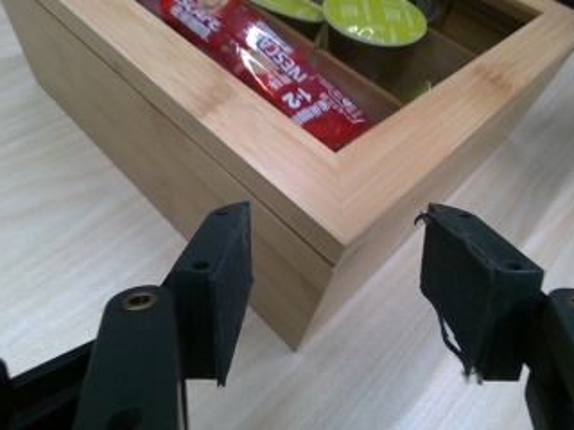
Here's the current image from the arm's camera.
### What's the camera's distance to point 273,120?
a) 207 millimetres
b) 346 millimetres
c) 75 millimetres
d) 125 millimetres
d) 125 millimetres

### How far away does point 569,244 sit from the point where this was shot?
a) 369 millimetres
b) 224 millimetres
b) 224 millimetres

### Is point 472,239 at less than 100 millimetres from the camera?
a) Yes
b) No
a) Yes

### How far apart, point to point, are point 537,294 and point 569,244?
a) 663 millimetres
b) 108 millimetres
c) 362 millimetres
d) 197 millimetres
d) 197 millimetres

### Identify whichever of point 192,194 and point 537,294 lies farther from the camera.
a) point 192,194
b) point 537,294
a) point 192,194

